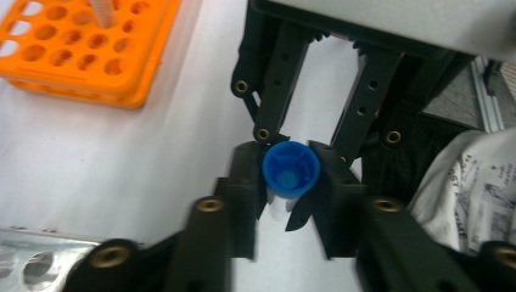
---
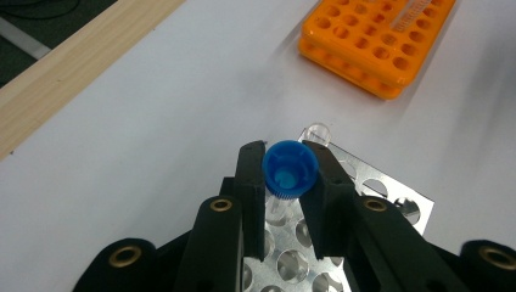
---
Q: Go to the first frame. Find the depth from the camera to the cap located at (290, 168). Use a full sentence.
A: By my estimate, the cap located at (290, 168) is 0.096m from the camera.
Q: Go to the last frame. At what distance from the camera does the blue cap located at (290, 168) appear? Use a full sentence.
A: From where the picture was taken, the blue cap located at (290, 168) is about 0.093m away.
